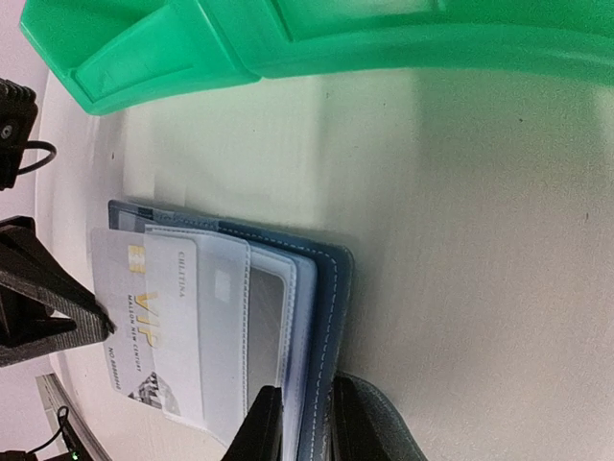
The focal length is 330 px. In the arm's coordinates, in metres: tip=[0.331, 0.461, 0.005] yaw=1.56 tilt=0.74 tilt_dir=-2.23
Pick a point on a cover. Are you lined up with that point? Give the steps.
Cover: pixel (331, 288)
Spot straight below the gripper: (298, 399)
Error right in the picture: about 0.010 m
Error up in the picture: about 0.037 m
Picture right, in the arm's axes = (cos(yaw), sin(yaw)) = (cos(1.56), sin(1.56)) = (0.011, 1.000)
Picture up, in the arm's axes = (-sin(yaw), cos(yaw)) = (-1.000, 0.011)
Move = error right * picture right + error up * picture up = 0.010 * (0.011, 1.000) + 0.037 * (-1.000, 0.011) = (-0.037, 0.010) m
Target = tip + move = (0.331, 0.461) + (-0.037, 0.010) = (0.294, 0.471) m
Distance to move = sqrt((-0.037)^2 + 0.010^2) = 0.038 m
Lined up (within 0.02 m)? 0.038 >= 0.02, so no
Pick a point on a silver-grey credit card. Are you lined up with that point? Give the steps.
Silver-grey credit card: pixel (120, 307)
Spot straight below the gripper: (298, 399)
Error right in the picture: about -0.090 m
Error up in the picture: about 0.017 m
Picture right, in the arm's axes = (cos(yaw), sin(yaw)) = (cos(1.56), sin(1.56)) = (0.011, 1.000)
Picture up, in the arm's axes = (-sin(yaw), cos(yaw)) = (-1.000, 0.011)
Move = error right * picture right + error up * picture up = -0.090 * (0.011, 1.000) + 0.017 * (-1.000, 0.011) = (-0.018, -0.090) m
Target = tip + move = (0.331, 0.461) + (-0.018, -0.090) = (0.313, 0.371) m
Distance to move = sqrt((-0.018)^2 + (-0.090)^2) = 0.092 m
Lined up (within 0.02 m)? 0.092 >= 0.02, so no
